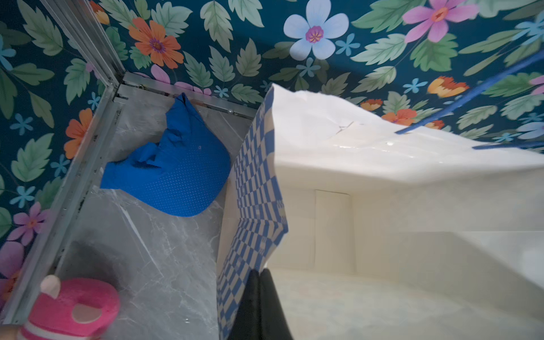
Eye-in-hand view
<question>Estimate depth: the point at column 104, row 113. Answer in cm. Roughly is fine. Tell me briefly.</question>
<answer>Depth: 38 cm.</answer>
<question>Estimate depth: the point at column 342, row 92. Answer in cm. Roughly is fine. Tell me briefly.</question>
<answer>Depth: 37 cm.</answer>
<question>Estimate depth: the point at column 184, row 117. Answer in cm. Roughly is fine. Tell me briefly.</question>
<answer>Depth: 35 cm.</answer>
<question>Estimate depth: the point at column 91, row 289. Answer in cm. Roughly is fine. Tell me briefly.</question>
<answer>Depth: 25 cm.</answer>
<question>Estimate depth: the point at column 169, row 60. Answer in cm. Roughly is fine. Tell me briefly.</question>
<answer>Depth: 36 cm.</answer>
